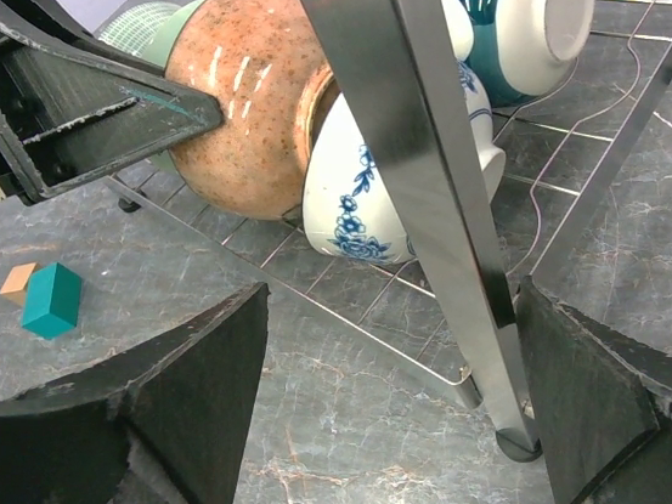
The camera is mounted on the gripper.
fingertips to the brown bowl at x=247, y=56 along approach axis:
12.8 centimeters.
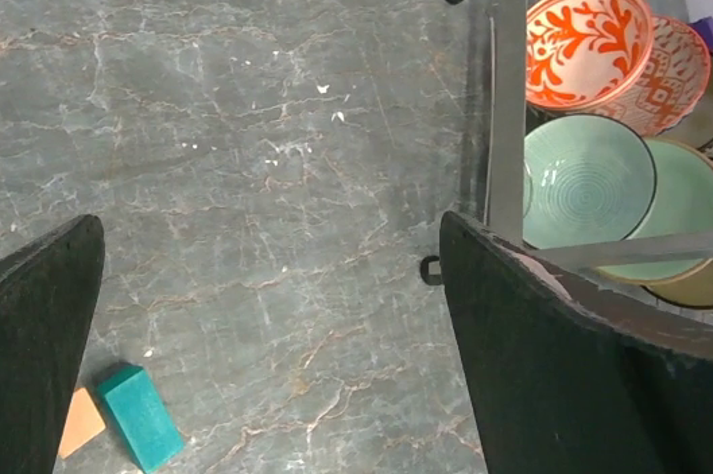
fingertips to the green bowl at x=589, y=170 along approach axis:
18.9 centimeters.
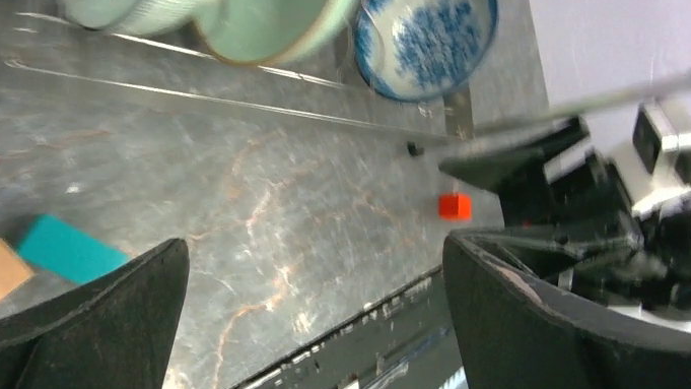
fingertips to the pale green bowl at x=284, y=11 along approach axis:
15.8 centimeters.
